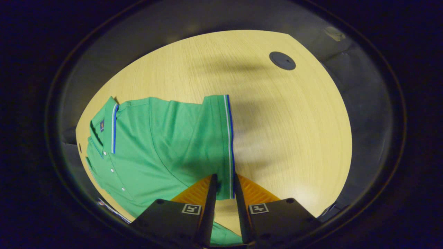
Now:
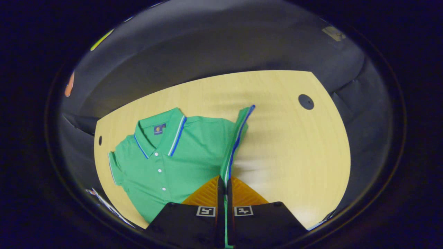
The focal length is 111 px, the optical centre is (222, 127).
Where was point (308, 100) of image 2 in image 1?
[286, 59]
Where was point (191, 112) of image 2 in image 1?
[123, 97]
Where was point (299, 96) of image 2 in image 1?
[272, 53]
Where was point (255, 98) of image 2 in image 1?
[194, 59]
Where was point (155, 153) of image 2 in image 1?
[104, 152]
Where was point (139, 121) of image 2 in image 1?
[93, 120]
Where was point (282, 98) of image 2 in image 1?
[239, 54]
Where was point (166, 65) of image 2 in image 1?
[102, 57]
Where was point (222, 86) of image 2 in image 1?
[156, 57]
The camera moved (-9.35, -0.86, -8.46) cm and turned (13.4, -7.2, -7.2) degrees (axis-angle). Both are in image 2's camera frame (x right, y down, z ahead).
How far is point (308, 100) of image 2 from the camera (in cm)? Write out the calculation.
Same point in image 1: (286, 59)
Lens distortion: too large to triangulate
Depth by eye: about 23.8 cm
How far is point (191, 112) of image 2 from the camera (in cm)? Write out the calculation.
Same point in image 1: (123, 97)
Lens distortion: too large to triangulate
Depth by eye: about 26.8 cm
